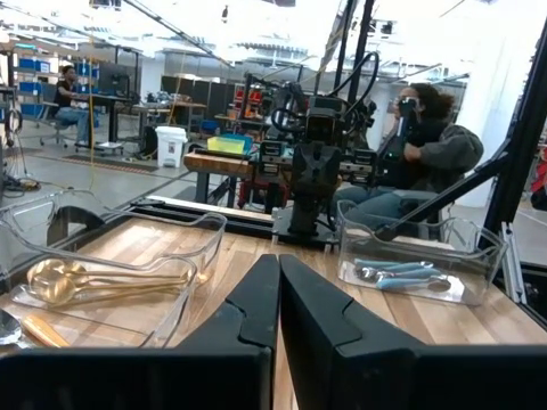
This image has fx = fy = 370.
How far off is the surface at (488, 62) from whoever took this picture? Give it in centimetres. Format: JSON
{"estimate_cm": 470.5}
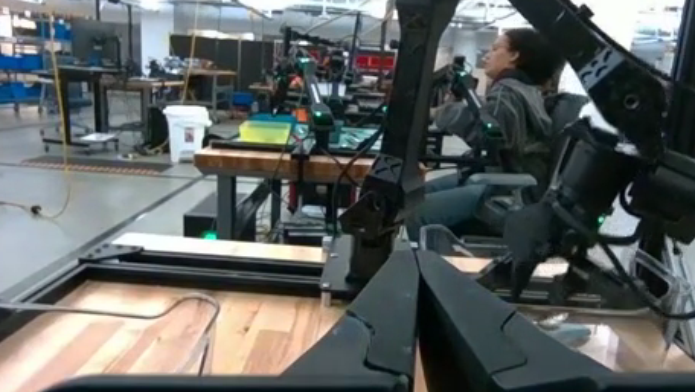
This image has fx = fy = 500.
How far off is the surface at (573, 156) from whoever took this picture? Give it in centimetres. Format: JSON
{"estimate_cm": 48.4}
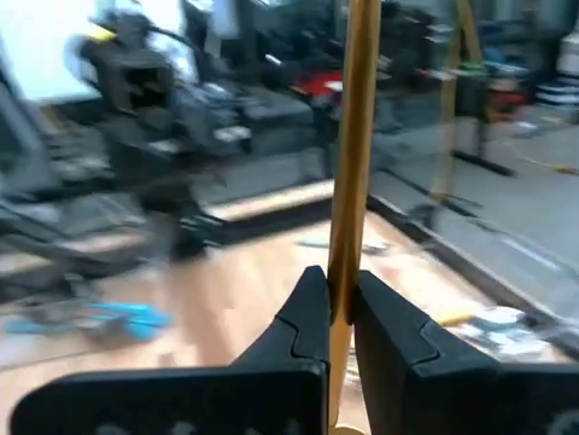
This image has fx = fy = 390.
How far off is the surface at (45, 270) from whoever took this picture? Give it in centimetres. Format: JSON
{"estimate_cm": 60.5}
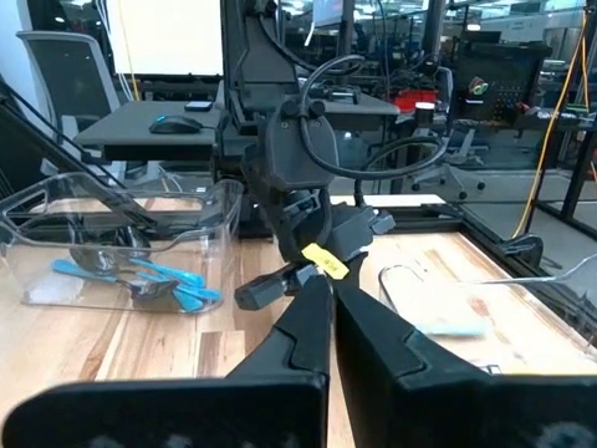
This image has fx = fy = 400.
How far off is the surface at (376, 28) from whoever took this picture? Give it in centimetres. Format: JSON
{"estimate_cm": 322.5}
